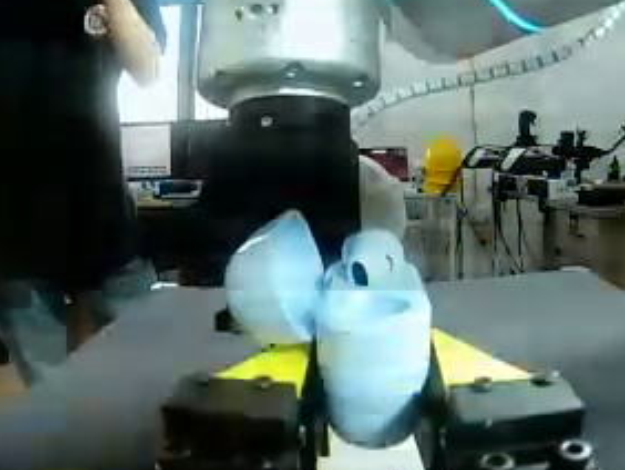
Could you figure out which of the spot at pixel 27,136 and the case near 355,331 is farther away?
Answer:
Depth comparison of the spot at pixel 27,136 and the case near 355,331: the farther is the spot at pixel 27,136.
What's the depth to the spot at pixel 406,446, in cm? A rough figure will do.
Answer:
The camera is separated from the spot at pixel 406,446 by 29 cm.
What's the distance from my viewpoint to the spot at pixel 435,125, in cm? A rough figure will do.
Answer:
The z-distance from the camera to the spot at pixel 435,125 is 265 cm.
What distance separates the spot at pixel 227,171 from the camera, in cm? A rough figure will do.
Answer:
From where the picture was taken, the spot at pixel 227,171 is about 21 cm away.
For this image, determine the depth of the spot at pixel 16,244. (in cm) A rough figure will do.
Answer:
The spot at pixel 16,244 is at a depth of 75 cm.
